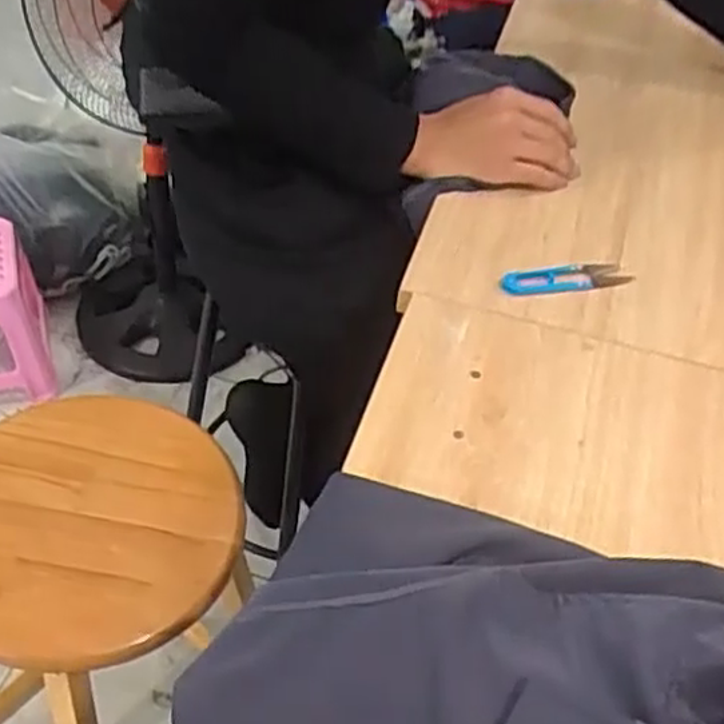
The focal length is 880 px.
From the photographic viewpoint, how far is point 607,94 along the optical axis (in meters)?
0.989

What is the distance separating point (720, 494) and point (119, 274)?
139.4 cm

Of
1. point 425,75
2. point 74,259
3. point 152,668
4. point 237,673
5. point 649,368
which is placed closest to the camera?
point 237,673

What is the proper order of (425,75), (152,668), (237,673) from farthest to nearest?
(152,668)
(425,75)
(237,673)

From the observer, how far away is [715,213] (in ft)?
2.811

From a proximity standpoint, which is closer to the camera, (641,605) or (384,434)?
(641,605)

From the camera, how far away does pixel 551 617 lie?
1.738 feet

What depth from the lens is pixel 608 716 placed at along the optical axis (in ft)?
1.512

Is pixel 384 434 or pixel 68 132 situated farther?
pixel 68 132

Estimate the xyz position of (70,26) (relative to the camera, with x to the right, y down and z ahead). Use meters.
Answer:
(-0.419, -0.482, 1.251)

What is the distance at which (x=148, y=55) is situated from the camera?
865mm

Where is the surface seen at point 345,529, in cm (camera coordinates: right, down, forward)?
(-1.1, 10.9, 56.8)

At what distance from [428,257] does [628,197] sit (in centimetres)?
21.8

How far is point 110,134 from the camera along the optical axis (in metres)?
1.689

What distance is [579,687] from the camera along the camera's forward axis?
48.0 centimetres

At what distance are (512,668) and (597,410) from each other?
0.252 m

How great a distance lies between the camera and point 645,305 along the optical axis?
78.3cm

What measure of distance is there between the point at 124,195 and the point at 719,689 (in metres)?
1.554

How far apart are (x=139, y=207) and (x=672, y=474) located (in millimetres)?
1380

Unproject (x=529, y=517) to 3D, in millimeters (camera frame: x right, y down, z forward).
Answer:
(112, 105, 597)

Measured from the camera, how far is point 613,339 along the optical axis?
2.473 feet

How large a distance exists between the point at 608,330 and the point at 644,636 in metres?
0.313

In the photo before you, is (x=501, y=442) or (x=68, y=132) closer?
(x=501, y=442)
